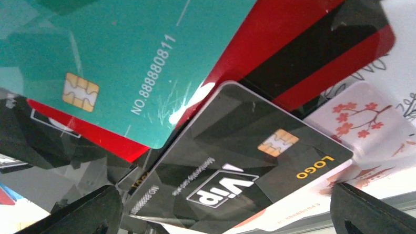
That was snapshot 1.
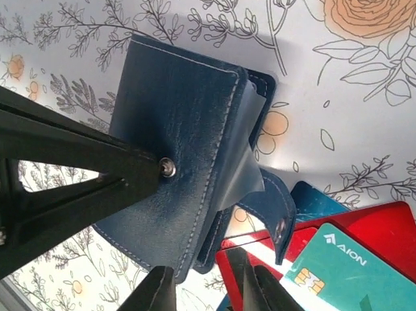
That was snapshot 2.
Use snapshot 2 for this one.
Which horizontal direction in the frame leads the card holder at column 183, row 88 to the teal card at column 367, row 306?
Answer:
right
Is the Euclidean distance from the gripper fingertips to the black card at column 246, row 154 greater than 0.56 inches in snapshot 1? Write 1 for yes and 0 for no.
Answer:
1
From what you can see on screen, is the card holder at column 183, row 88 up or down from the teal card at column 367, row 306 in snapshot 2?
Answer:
up
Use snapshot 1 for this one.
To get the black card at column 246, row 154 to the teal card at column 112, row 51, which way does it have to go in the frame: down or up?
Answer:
up
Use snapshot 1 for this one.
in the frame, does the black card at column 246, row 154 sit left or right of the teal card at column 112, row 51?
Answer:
right
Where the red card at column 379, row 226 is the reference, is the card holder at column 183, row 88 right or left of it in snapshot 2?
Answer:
left
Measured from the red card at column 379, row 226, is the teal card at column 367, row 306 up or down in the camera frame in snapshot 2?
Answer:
down
